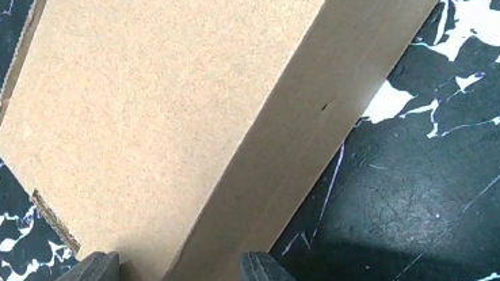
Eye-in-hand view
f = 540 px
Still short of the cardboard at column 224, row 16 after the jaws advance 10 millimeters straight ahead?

Yes

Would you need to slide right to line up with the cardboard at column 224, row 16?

Yes

